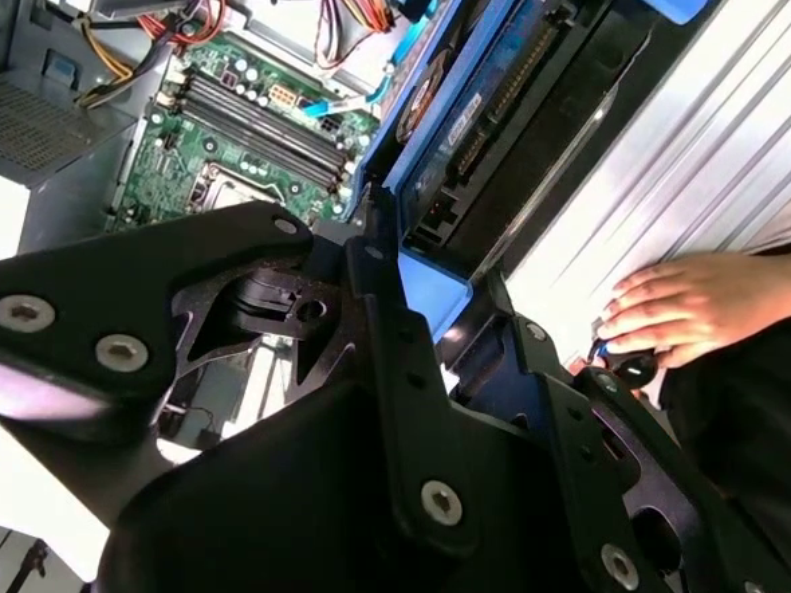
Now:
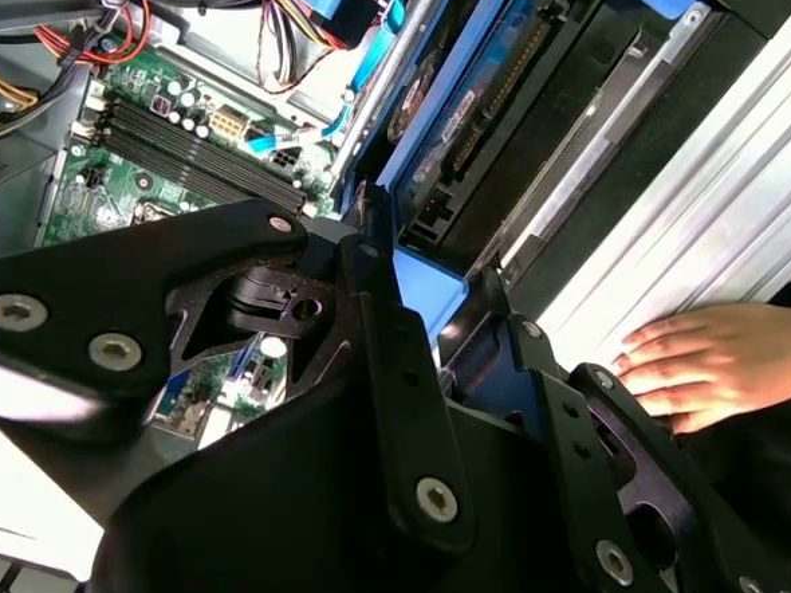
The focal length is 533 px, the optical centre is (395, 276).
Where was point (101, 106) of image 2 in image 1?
[182, 79]
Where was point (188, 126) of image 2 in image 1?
[251, 97]
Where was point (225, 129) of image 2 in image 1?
[282, 99]
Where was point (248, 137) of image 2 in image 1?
[301, 105]
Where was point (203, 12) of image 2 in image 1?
[274, 2]
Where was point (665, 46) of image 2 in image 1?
hidden
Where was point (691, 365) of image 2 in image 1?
[672, 305]
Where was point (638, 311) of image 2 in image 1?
[626, 262]
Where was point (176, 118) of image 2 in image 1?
[241, 90]
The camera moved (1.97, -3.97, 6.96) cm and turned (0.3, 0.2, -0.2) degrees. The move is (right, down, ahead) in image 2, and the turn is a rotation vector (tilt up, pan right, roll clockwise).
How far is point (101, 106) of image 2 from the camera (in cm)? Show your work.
In image 1: (182, 79)
Lens distortion: small
Without the rotation = (182, 79) rotated by (-0.3, -0.2, 0.2) degrees = (181, 81)
Shift in x = 181 - 101 = 80 px
Pixels from centre = 181 - 395 = -214 px
Depth = (focal length * move right - pixels from centre * move ahead) / shift = (533 * 1.97 - (-214) * 6.96) / 80 = (1050.01 - (-1489.44)) / 80 = 2539.45 / 80 = 31.7 cm
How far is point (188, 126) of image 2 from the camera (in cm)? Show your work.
In image 1: (251, 97)
Lens distortion: small
Without the rotation = (251, 97) rotated by (-0.3, -0.2, 0.2) degrees = (250, 99)
Shift in x = 250 - 188 = 62 px
Pixels from centre = 250 - 395 = -145 px
Depth = (focal length * move right - pixels from centre * move ahead) / shift = (533 * 1.97 - (-145) * 6.96) / 62 = (1050.01 - (-1009.2)) / 62 = 2059.21 / 62 = 33.2 cm
